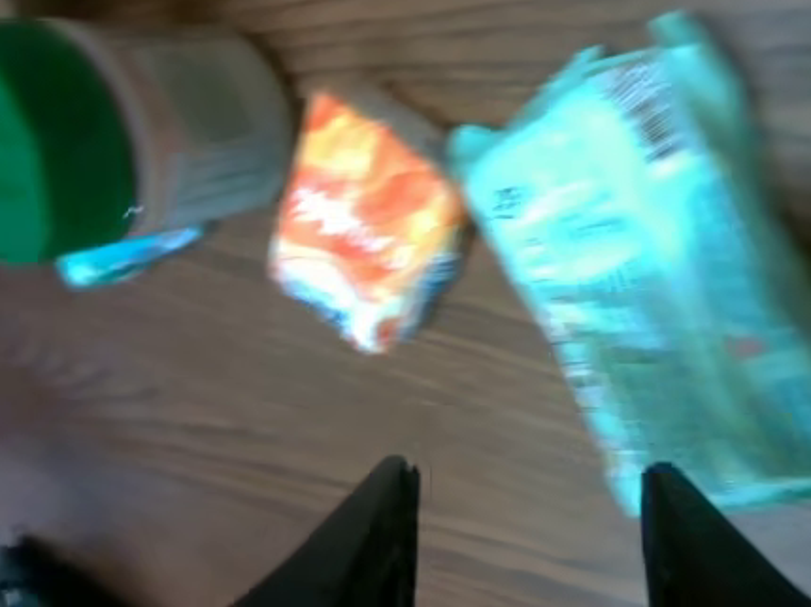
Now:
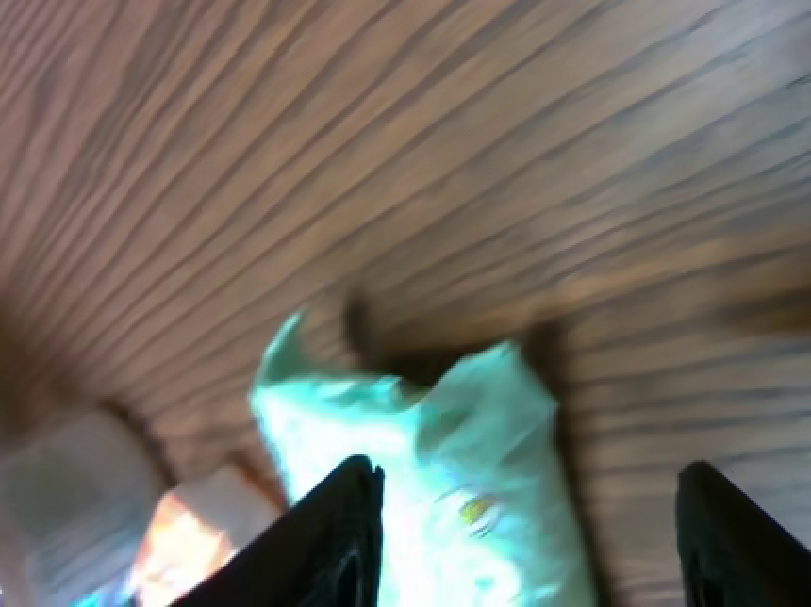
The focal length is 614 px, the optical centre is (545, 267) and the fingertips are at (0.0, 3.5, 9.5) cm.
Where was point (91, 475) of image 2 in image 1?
[239, 93]
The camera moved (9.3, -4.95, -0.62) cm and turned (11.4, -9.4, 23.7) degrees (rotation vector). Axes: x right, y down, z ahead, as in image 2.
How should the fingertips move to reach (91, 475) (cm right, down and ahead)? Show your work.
Match in image 1: (239, 93)
Lens distortion: small
Corrected for the turn = (239, 93) rotated by (-11.4, 9.4, -23.7) degrees = (342, 329)
Disparity in x = 342 - 91 = 251 px
Pixels from centre = 342 - 545 = -203 px
Depth = (focal length * move right - pixels from centre * move ahead) / disparity = (614 * 9.3 - (-203) * (-0.62)) / 251 = (5710.2 - 125.86) / 251 = 5584.34 / 251 = 22.2 cm
Right of the camera: about -16.6 cm
Down from the camera: about 7.7 cm
Offset = (right, down, depth) - fingertips = (-16.6, 7.7, 22.2) - (0.0, 3.5, 9.5) = (-16.6, 4.2, 12.7) cm
Between the fingers? no
